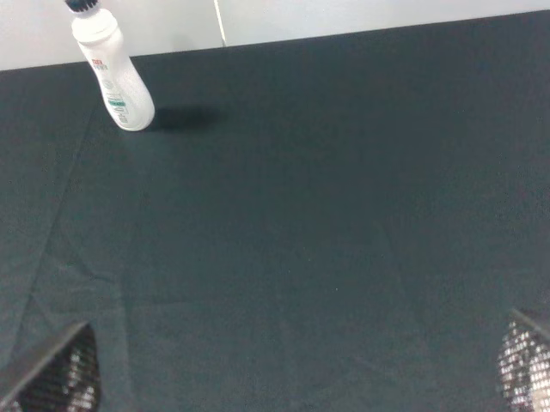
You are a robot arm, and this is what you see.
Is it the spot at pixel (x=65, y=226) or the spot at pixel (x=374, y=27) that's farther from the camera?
The spot at pixel (x=374, y=27) is further.
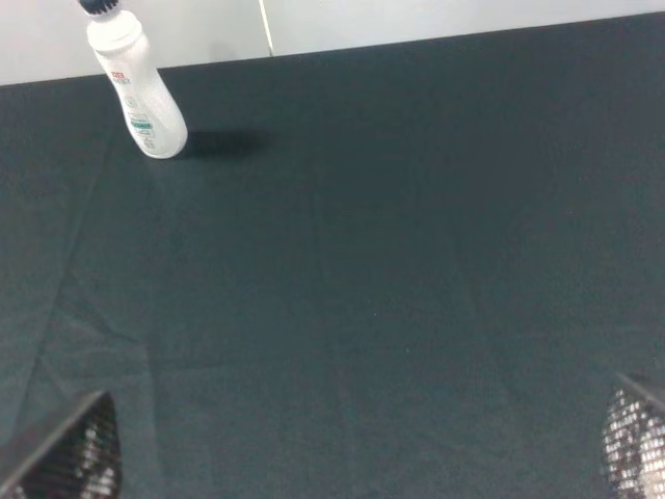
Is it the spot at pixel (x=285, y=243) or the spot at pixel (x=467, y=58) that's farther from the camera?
The spot at pixel (x=467, y=58) is further.
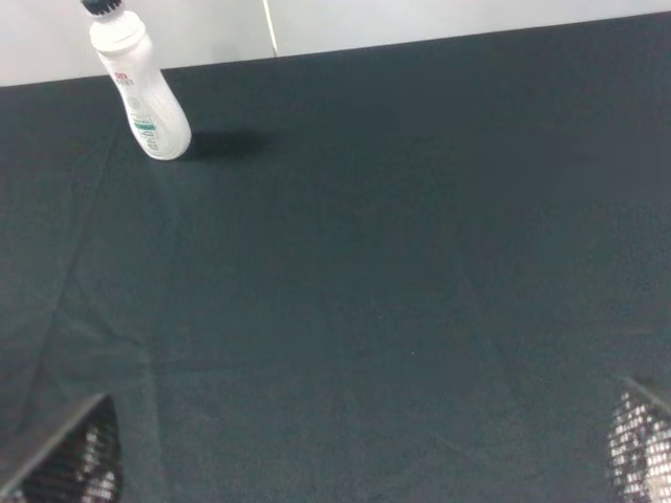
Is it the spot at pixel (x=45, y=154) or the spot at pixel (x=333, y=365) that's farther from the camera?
The spot at pixel (x=45, y=154) is further.
